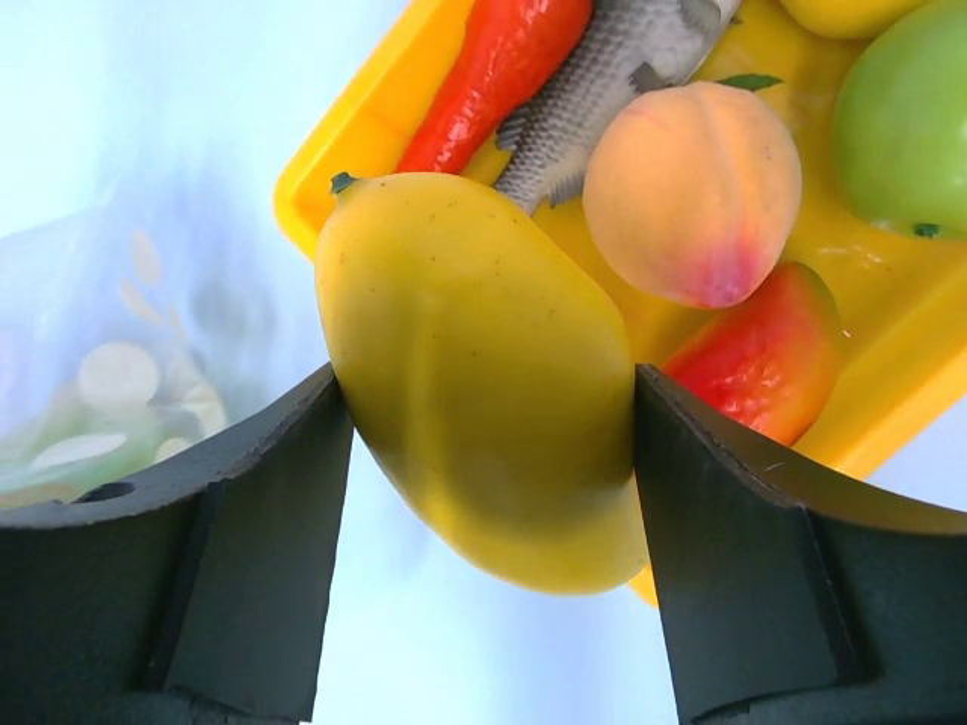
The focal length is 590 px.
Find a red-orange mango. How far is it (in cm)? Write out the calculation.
Location: (756, 355)
Edge pixels: (730, 313), (821, 411)
Apparent size = sqrt((821 - 730)^2 + (411 - 313)^2) = 134 px
True size ≈ 5.1 cm
Depth = focal length * true size / apparent size = 590 * 5.1 / 134 = 22.5 cm
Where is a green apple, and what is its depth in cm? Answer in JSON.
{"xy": [907, 121], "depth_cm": 19.3}
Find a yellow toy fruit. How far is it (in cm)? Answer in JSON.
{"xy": [476, 378], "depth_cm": 11.3}
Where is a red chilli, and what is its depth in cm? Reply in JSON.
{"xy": [499, 68], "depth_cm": 23.9}
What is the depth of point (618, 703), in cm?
29.8
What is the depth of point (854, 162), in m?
0.210
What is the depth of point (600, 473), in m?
0.127
